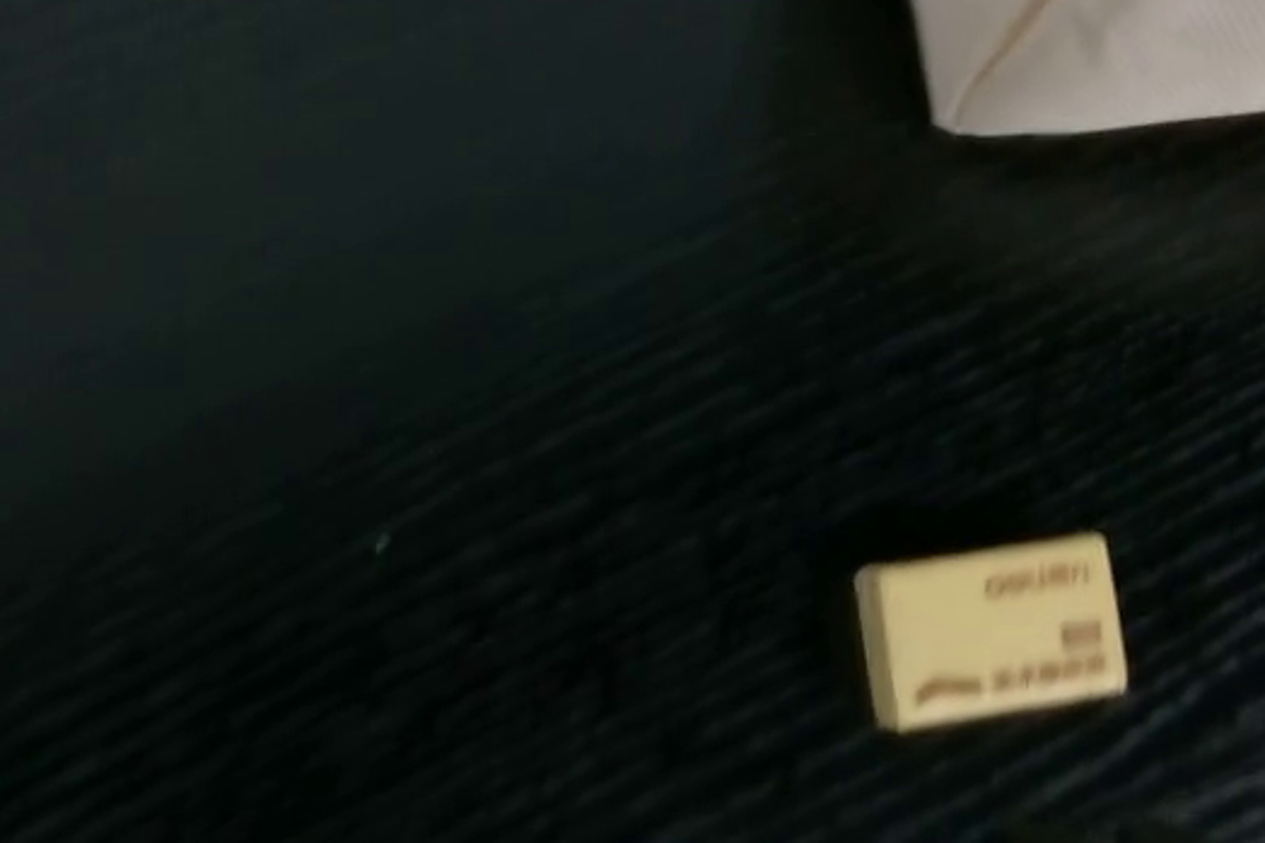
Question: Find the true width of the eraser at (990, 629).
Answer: It's about 23 mm across.

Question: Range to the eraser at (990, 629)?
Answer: It's about 203 mm away.

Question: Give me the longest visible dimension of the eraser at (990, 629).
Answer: My estimate is 35 mm.

